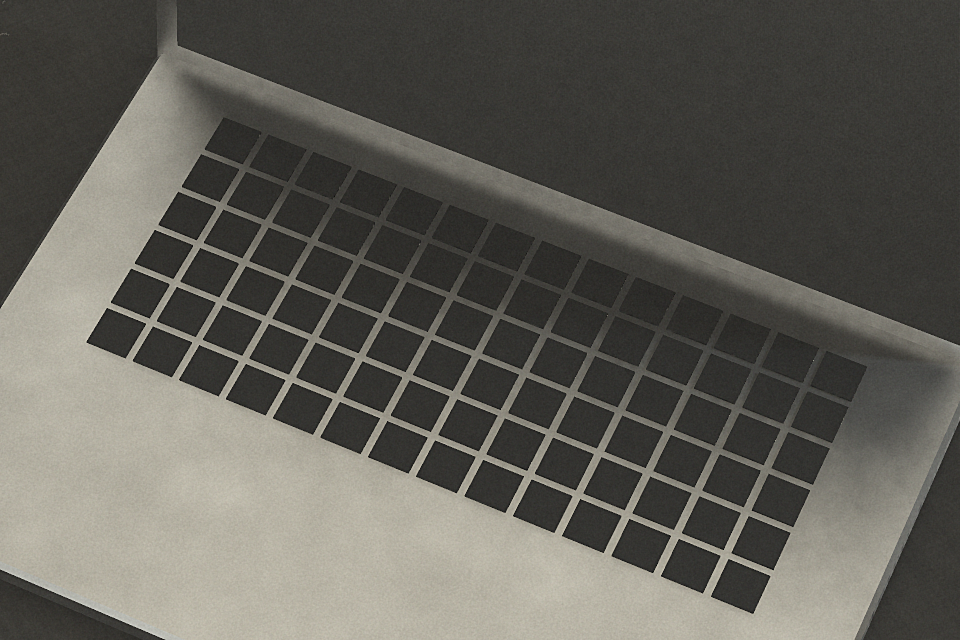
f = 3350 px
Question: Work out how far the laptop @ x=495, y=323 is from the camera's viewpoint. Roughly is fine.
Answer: 4 ft

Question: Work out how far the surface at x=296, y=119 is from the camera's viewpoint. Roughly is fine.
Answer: 4 ft

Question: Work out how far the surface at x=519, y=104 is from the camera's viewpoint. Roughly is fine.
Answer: 4 ft

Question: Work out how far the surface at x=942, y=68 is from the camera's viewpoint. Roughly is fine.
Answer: 4 ft

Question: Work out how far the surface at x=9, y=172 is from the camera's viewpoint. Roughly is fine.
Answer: 4 ft

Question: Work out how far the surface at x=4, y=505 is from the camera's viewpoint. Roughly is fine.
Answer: 4 ft

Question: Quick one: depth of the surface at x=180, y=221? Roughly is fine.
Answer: 4 ft

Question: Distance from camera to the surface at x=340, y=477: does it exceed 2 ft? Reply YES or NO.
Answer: YES

